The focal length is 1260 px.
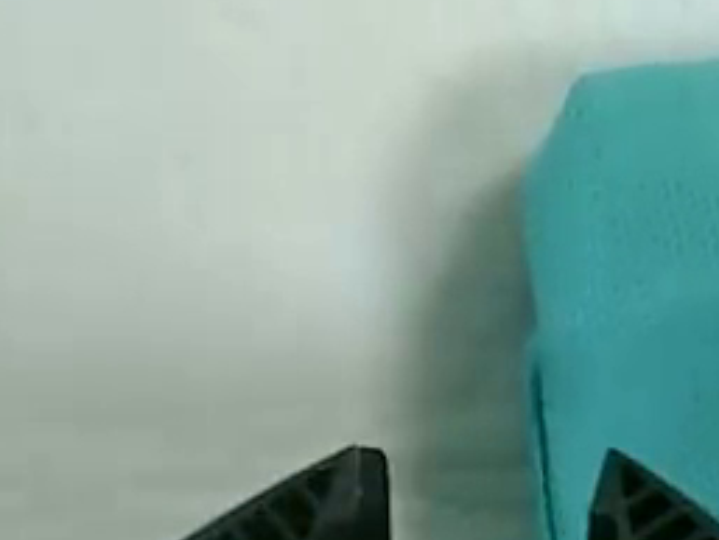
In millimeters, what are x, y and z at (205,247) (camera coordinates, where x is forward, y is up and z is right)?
(170, 3, -20)

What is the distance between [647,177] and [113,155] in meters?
0.073

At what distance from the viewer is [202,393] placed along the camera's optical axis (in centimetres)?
16.8

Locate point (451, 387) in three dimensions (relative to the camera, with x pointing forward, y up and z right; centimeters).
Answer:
(16.7, -1.6, 1.2)

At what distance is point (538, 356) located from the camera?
0.139 meters

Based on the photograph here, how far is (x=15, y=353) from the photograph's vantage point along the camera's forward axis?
16.9 cm

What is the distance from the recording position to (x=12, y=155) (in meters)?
0.173

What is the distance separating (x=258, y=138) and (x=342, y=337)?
2.9cm

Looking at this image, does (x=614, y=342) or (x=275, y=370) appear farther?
(x=275, y=370)

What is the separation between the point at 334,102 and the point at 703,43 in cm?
5.1

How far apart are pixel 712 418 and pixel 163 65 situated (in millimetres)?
88

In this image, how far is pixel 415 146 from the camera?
171mm

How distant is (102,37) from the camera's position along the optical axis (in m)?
0.174

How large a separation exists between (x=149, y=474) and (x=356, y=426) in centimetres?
2.8

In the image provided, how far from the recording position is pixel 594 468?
13.5 cm

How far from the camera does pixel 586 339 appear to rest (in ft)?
0.444

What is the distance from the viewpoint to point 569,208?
0.461 feet

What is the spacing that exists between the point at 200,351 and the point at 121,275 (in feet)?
0.047

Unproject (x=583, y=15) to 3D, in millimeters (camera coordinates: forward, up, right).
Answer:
(173, 35, 31)

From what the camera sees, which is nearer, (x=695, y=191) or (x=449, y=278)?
(x=695, y=191)
